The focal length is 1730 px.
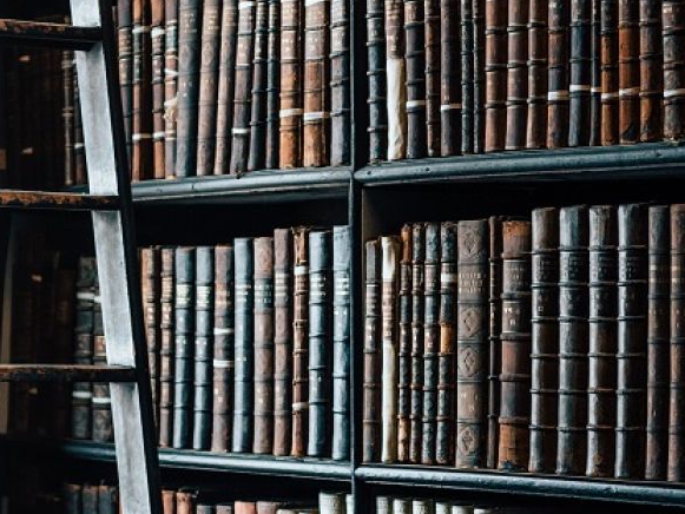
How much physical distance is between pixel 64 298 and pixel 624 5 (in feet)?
3.87

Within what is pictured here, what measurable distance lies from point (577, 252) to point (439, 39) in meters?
0.39

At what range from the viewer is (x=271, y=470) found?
2594mm

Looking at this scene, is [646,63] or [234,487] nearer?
[646,63]

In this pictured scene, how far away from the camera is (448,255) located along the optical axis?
241 centimetres

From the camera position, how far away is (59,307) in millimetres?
2968

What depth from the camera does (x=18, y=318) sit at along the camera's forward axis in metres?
3.00

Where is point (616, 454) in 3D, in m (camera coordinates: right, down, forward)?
(0.35, 0.25, 2.22)

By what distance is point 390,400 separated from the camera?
247 centimetres

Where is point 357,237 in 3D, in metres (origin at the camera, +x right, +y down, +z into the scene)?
(0.02, -0.03, 2.51)

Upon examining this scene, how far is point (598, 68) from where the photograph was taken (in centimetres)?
227

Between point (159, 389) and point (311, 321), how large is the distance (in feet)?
1.13

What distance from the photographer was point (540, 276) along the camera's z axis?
230cm

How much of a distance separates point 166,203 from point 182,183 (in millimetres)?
100

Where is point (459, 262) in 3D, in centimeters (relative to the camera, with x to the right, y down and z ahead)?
(16, 1, 240)

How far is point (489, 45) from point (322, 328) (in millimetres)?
497

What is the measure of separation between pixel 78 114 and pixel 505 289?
0.93m

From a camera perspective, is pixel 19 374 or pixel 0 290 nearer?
pixel 19 374

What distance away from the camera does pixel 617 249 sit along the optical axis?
223cm

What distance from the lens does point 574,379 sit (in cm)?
226

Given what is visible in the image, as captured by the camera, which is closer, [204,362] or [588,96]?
[588,96]
